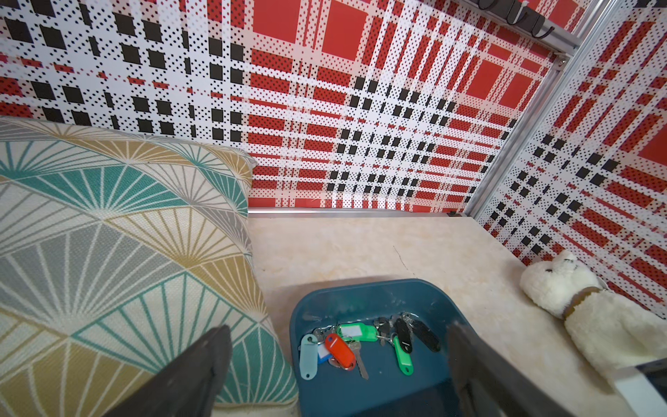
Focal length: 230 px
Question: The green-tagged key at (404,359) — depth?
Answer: 12.9 in

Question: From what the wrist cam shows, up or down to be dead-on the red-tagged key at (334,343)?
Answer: down

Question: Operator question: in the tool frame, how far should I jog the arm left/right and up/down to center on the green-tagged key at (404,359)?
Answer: right 3.7 in; down 9.4 in

